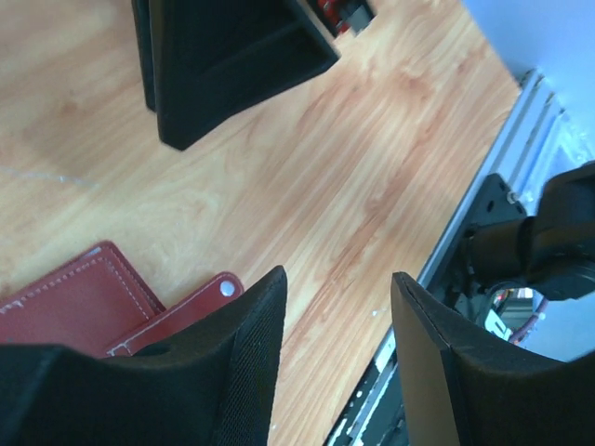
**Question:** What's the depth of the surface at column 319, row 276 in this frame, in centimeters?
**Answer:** The camera is 29.7 centimeters from the surface at column 319, row 276.

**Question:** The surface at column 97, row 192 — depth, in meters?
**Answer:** It's roughly 0.241 meters from the lens.

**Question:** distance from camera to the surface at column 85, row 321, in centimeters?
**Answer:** Depth: 21.7 centimeters.

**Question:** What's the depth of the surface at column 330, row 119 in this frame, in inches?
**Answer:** Approximately 12.9 inches.

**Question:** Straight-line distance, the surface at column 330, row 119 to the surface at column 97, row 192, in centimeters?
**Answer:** I'd say 17.9 centimeters.

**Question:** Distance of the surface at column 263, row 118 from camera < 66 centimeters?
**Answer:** yep

